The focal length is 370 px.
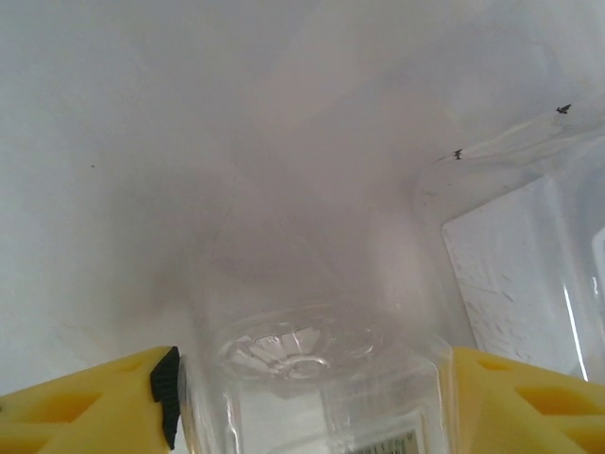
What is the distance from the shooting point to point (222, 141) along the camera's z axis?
4.41 inches

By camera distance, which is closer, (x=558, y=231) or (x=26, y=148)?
(x=26, y=148)

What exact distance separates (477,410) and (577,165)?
13.9 cm

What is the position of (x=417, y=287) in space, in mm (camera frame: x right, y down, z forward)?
(42, 22, 137)

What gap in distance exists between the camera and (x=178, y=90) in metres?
0.107

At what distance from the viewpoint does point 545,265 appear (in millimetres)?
158

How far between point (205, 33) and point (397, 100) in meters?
0.067

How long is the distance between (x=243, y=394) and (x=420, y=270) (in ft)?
0.246

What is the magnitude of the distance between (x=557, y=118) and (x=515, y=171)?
0.106 feet

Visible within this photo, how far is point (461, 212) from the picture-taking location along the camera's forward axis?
5.59 inches

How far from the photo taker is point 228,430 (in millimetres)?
115

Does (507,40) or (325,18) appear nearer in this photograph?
(325,18)

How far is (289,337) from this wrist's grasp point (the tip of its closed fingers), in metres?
0.029

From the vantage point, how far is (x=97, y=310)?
4.06 inches

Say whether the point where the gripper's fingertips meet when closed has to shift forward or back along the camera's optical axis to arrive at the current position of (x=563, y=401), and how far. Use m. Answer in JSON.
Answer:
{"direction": "back", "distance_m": 0.025}

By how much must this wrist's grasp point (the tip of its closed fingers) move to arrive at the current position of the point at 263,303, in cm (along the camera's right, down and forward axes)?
(-1.4, -1.0, 2.5)

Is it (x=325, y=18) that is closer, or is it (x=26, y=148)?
(x=26, y=148)

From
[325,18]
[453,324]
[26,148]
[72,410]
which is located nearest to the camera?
[72,410]

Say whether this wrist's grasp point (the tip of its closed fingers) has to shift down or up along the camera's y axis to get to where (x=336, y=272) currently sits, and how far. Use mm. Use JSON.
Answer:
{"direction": "up", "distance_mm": 19}

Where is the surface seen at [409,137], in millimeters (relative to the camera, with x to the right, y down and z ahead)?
(38, -32, 133)

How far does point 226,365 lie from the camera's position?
115 millimetres

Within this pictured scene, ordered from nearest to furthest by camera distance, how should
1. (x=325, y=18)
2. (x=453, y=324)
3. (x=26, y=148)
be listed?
(x=26, y=148) → (x=325, y=18) → (x=453, y=324)

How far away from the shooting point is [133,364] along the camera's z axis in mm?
81

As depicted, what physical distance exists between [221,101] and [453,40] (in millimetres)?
90

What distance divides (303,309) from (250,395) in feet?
0.103

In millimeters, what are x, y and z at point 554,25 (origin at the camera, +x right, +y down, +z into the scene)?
(104, -83, 153)

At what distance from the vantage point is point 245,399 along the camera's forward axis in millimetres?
116
